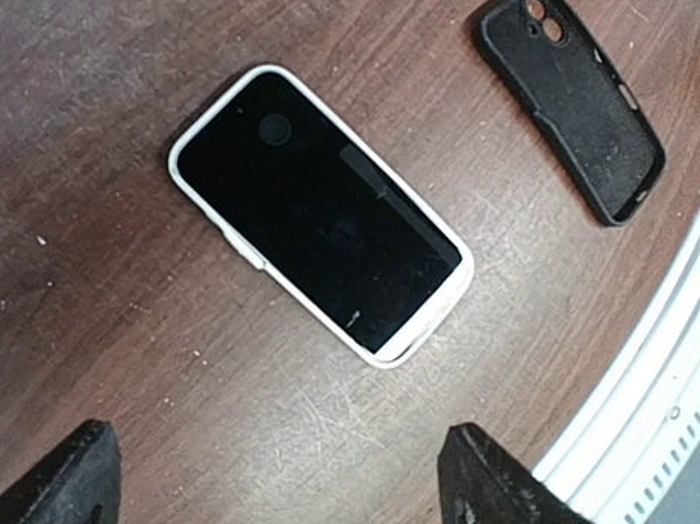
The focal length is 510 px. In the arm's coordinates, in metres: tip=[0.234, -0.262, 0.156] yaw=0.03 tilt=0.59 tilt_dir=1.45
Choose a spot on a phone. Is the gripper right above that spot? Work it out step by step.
Phone: pixel (308, 203)
Going straight down, the gripper lands at: (251, 347)
Gap right in the image ~ 0.025 m
Gap up in the image ~ 0.069 m
Image right, in the arm's axes = (cos(yaw), sin(yaw)) = (cos(0.03), sin(0.03)) = (1.000, 0.030)
Image up, in the arm's axes = (-sin(yaw), cos(yaw)) = (-0.030, 1.000)
Move = gap right * image right + gap up * image up = 0.025 * (1.000, 0.030) + 0.069 * (-0.030, 1.000) = (0.023, 0.070) m
New position = tip + move = (0.234, -0.262) + (0.023, 0.070) = (0.257, -0.192) m
Length of the move = sqrt(0.023**2 + 0.070**2) = 0.074 m
Lined up (within 0.02 m)? 0.074 >= 0.02, so no
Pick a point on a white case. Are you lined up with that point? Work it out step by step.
White case: pixel (408, 339)
Going straight down, the gripper lands at: (251, 347)
Gap right in the image ~ 0.076 m
Gap up in the image ~ 0.003 m
Image right, in the arm's axes = (cos(yaw), sin(yaw)) = (cos(0.03), sin(0.03)) = (1.000, 0.030)
Image up, in the arm's axes = (-sin(yaw), cos(yaw)) = (-0.030, 1.000)
Move = gap right * image right + gap up * image up = 0.076 * (1.000, 0.030) + 0.003 * (-0.030, 1.000) = (0.076, 0.005) m
New position = tip + move = (0.234, -0.262) + (0.076, 0.005) = (0.310, -0.257) m
Length of the move = sqrt(0.076**2 + 0.005**2) = 0.076 m
Lined up (within 0.02 m)? 0.076 >= 0.02, so no
